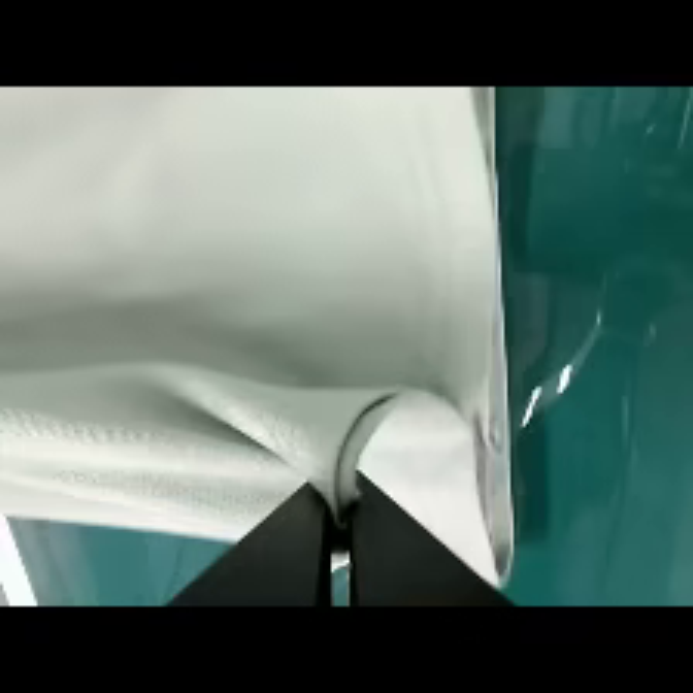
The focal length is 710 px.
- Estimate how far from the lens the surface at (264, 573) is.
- 11.3 cm
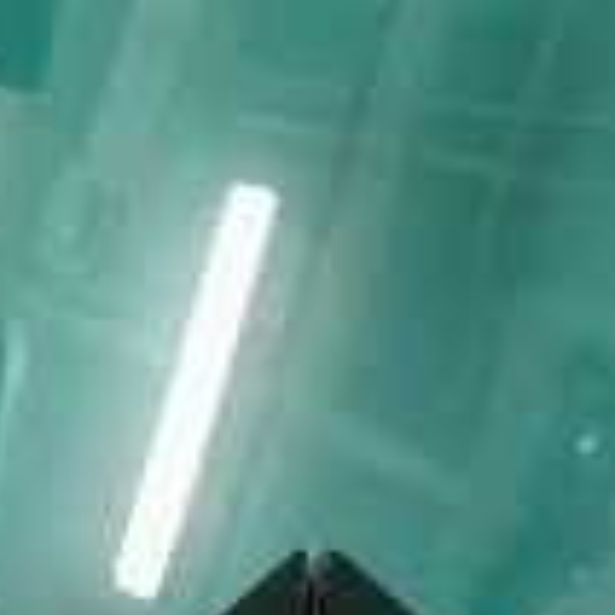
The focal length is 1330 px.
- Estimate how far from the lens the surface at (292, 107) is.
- 62.2 cm
